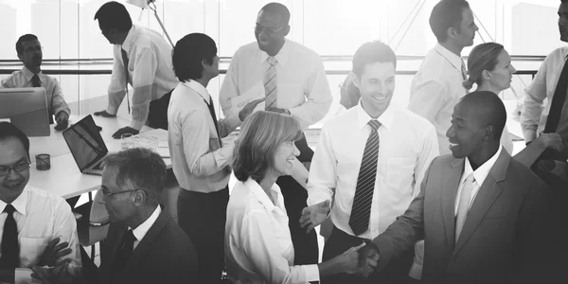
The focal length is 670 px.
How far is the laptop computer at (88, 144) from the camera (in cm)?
405.1
